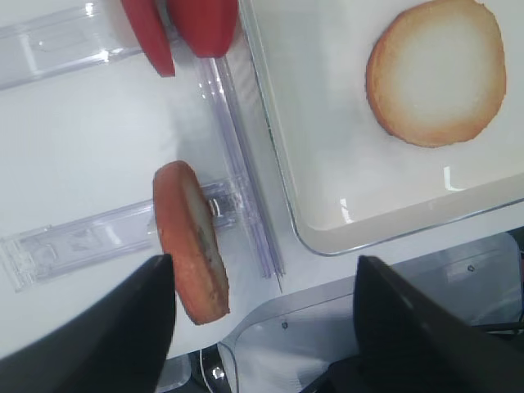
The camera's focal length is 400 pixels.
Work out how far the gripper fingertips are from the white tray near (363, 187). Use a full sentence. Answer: Measured from the fingertips, the white tray near (363, 187) is 19.8 cm away.
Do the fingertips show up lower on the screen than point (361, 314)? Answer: No.
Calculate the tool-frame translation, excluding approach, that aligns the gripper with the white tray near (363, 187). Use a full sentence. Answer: The sideways and vertical offset from the gripper's axis to the white tray near (363, 187) is 7.6 cm right and 4.7 cm down.
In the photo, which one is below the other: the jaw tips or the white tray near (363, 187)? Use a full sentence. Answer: The jaw tips appear below the white tray near (363, 187) in the photo.
